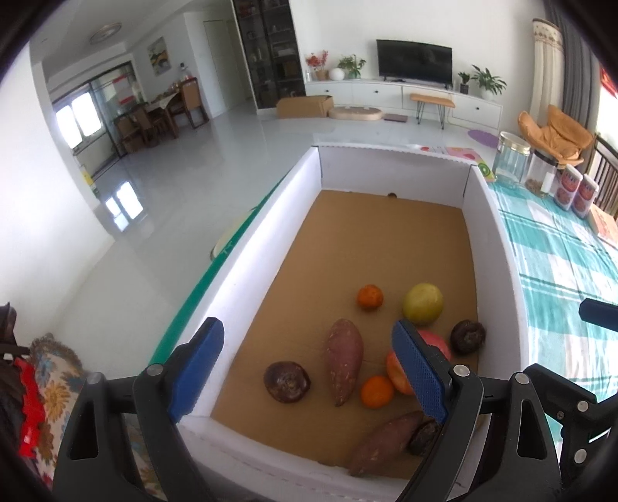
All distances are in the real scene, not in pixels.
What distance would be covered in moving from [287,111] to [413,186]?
102.48 inches

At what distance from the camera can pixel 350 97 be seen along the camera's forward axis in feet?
7.480

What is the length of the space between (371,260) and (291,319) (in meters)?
0.132

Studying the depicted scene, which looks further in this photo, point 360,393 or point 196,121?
point 196,121

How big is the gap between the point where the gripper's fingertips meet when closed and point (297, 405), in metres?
0.135

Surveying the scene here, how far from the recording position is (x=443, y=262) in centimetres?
29.1

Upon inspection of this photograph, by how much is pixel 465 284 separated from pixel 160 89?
5.090 meters

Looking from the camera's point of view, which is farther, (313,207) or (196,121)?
(196,121)

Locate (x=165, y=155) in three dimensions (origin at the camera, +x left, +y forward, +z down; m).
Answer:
(1.804, 2.495, -1.292)

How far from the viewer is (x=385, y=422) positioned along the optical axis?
0.589 feet

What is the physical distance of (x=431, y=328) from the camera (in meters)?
0.237

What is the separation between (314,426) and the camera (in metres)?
0.186

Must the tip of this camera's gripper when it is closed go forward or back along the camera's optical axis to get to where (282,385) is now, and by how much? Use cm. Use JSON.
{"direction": "forward", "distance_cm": 6.8}

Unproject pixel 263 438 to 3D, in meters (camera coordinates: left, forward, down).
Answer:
(0.042, 0.181, 0.180)

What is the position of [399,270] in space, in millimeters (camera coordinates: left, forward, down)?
(-123, 295, 20)

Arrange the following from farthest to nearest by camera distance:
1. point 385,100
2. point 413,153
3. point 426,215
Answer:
point 385,100
point 426,215
point 413,153

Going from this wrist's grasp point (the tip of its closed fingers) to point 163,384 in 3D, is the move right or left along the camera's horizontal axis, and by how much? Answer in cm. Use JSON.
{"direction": "left", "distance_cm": 4.4}

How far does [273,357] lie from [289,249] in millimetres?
157

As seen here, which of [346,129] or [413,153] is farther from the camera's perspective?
[346,129]

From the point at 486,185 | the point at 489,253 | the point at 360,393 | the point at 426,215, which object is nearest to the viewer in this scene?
the point at 360,393

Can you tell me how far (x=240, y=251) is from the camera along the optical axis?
24.7 cm

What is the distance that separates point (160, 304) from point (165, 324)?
5.11 inches

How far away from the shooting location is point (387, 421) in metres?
0.178

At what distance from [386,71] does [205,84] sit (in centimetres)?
283.0

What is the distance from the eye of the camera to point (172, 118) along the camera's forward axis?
2.859 metres

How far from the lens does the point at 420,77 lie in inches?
73.26

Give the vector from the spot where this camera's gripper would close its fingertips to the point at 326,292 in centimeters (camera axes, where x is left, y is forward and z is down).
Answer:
(-2.6, 15.8, 1.0)
